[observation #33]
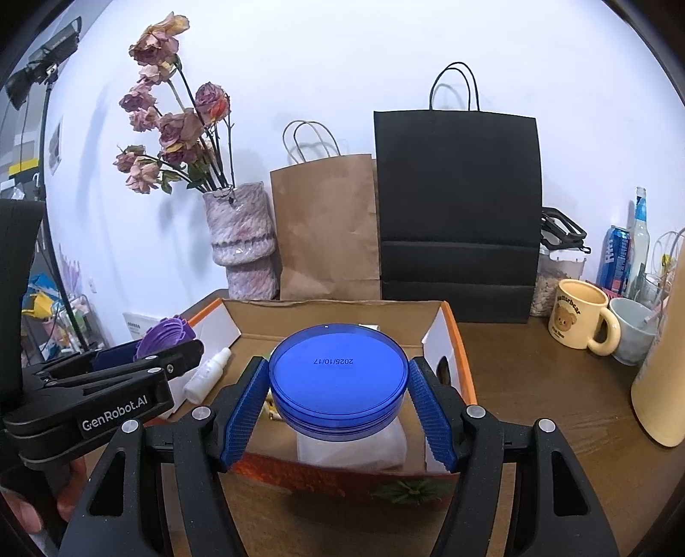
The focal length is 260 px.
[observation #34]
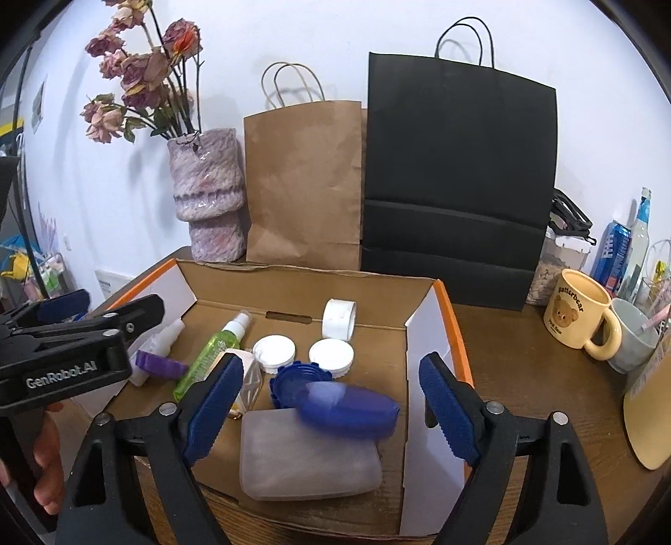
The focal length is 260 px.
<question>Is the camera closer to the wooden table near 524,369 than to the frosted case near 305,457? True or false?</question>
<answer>false</answer>
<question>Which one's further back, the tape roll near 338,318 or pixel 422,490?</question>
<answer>the tape roll near 338,318</answer>
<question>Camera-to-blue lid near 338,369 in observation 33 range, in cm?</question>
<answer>11.4 centimetres</answer>
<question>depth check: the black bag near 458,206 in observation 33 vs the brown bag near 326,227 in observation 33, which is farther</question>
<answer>the brown bag</answer>
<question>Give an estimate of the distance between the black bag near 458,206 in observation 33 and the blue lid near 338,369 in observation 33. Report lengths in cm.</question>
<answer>31.4 centimetres</answer>
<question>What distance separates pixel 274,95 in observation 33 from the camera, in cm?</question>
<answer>42.1 centimetres</answer>
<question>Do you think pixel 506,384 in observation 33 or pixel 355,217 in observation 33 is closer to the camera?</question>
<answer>pixel 506,384 in observation 33</answer>
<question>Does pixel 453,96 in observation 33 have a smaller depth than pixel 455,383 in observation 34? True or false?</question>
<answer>false</answer>
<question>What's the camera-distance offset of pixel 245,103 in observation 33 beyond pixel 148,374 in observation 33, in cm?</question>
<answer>35.4 centimetres</answer>
